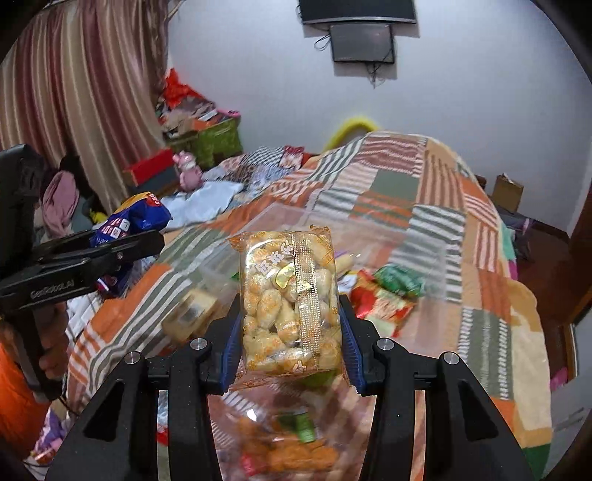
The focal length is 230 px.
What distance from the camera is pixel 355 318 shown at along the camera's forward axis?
94 mm

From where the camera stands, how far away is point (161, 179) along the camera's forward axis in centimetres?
105.3

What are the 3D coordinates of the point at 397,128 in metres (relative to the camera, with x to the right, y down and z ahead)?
(0.719, -0.779, 1.265)

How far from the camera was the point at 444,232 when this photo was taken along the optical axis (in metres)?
0.369

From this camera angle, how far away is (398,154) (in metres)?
0.547

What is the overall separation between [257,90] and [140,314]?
5.746 ft

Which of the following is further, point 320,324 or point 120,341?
point 120,341

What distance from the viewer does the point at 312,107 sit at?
1.414m

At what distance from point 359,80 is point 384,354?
160.5cm

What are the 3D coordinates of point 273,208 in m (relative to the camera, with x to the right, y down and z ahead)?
(-0.024, -0.056, 0.341)

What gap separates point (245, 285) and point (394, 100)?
1.571 m

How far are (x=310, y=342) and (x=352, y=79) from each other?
160.5cm

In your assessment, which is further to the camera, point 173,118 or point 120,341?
point 173,118

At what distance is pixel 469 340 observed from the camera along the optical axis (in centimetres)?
19.2

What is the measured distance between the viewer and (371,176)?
51.7cm

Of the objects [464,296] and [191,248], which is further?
[191,248]

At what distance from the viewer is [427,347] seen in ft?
0.671

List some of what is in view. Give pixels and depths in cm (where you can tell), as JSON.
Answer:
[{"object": "clear plastic bin", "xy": [418, 259]}, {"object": "tan wrapped cake", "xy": [192, 315], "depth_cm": 24.2}, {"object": "blue bag", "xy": [137, 218], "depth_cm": 14.2}]
